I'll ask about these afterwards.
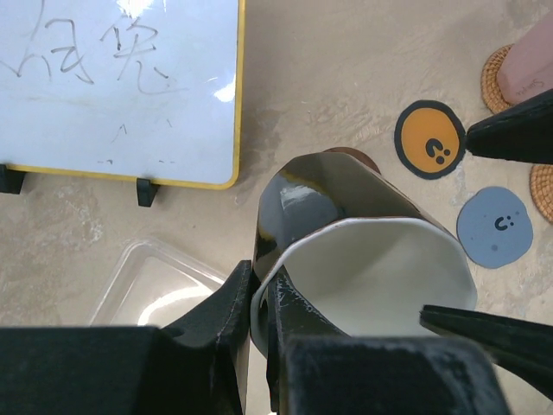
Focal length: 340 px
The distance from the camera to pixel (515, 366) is 8 centimetres.
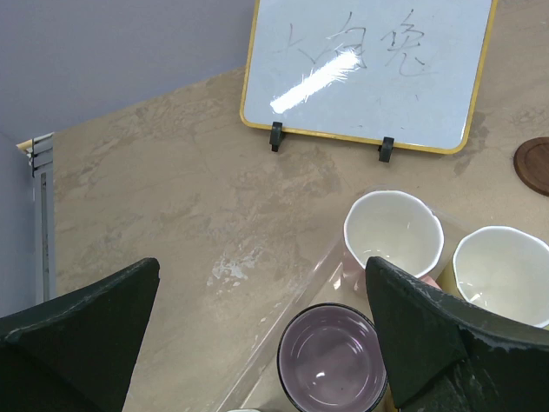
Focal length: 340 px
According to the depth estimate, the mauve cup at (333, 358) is 29 centimetres from the camera.
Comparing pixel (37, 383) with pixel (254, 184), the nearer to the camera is pixel (37, 383).
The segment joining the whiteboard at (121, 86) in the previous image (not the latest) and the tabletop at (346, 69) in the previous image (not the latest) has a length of 24 centimetres.
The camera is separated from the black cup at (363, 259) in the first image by 17 centimetres.
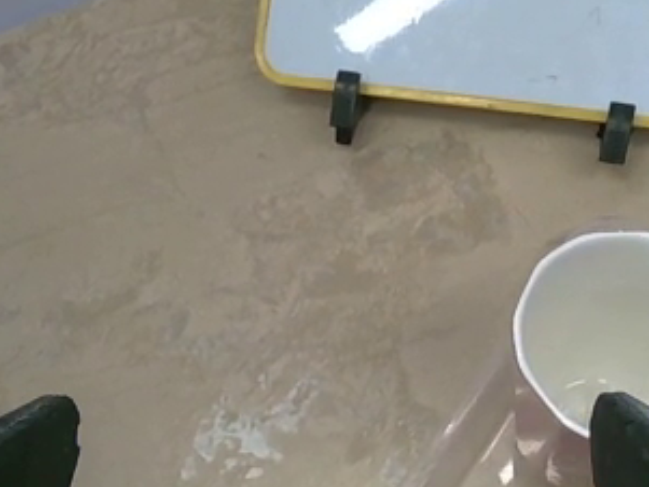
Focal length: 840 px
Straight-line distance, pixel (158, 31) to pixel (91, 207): 14 centimetres.
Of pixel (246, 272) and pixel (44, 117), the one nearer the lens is pixel (246, 272).
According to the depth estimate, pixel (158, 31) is 56 centimetres from the camera.
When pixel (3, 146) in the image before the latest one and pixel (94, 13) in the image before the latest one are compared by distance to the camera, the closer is pixel (94, 13) in the image before the latest one.
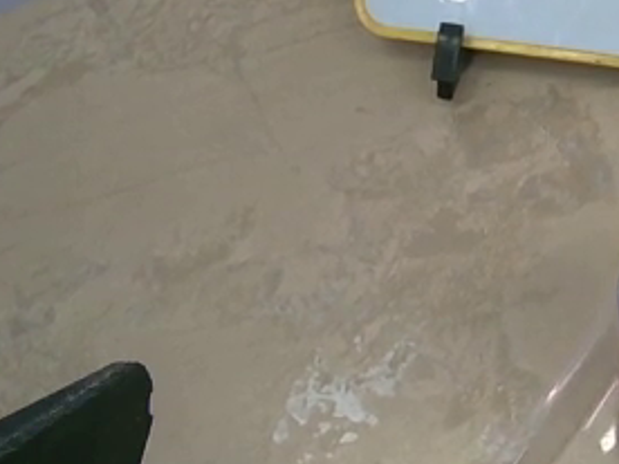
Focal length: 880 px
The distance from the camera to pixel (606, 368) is 38 centimetres.
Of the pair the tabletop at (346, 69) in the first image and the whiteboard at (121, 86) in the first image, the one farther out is the tabletop.
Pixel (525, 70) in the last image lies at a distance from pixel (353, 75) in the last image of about 10 centimetres.
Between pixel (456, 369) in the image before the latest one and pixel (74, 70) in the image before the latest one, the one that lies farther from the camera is pixel (74, 70) in the image before the latest one.
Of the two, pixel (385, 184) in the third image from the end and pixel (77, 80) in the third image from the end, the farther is pixel (77, 80) in the third image from the end.
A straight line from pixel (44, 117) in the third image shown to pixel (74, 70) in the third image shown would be 4 centimetres long.
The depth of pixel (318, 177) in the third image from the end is 45 centimetres.
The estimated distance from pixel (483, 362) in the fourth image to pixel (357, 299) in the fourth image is 7 centimetres.
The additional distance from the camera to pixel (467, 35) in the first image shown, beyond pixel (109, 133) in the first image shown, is 7 centimetres.
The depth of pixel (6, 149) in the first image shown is 33 centimetres.
